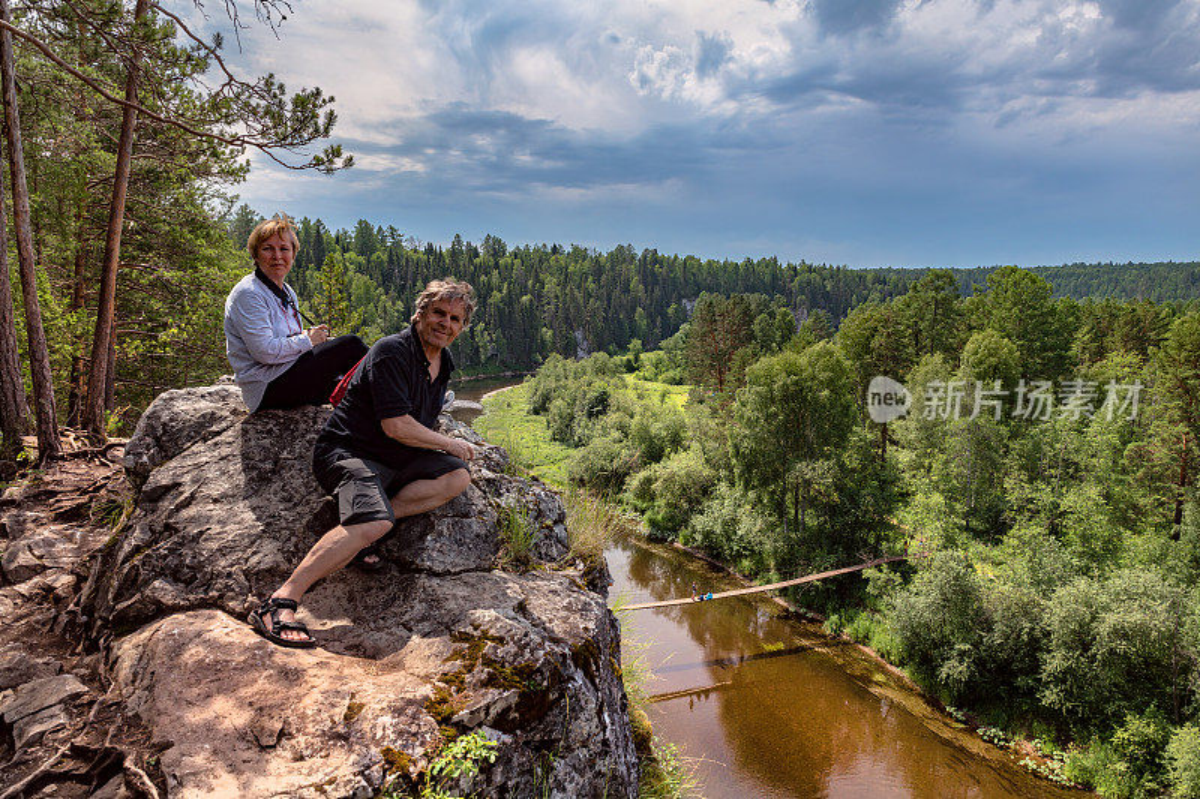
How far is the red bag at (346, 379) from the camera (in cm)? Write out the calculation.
Opposite edges: (363, 356), (332, 407)
Actual span ≈ 44.5 cm
Apparent span = sqrt((363 - 332)^2 + (407 - 356)^2) = 60 px
Focal length ≈ 610 px
Depth = focal length * actual span / apparent span = 610 * 44.5 / 60 = 452.4 cm
